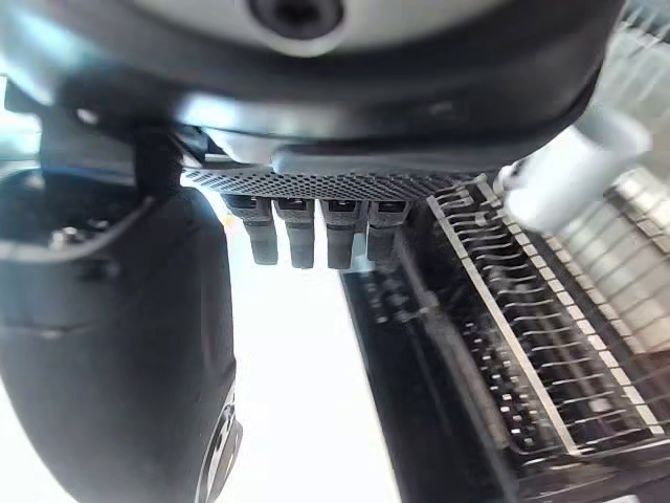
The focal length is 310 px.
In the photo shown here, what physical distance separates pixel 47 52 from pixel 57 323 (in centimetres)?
3.5

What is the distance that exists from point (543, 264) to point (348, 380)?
349mm

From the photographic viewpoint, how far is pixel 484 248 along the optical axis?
1.548ft

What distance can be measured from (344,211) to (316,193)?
44 millimetres

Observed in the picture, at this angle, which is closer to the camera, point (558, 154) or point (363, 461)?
point (363, 461)

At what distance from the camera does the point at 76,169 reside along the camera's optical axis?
0.047 meters

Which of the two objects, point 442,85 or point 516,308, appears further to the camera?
point 516,308

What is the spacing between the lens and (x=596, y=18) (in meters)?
0.042

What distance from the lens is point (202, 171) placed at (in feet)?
0.232

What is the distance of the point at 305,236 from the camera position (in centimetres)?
15.1

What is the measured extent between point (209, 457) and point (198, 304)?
0.130 ft

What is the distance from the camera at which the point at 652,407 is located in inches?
12.50

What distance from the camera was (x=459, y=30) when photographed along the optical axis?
4.1cm

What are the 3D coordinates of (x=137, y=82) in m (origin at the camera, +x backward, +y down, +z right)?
(-0.044, -0.025, -0.027)

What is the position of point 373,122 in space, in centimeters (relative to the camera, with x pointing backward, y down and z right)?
(-5.2, -2.3, 0.7)

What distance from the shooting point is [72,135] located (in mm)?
47

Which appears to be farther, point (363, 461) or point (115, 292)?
point (363, 461)
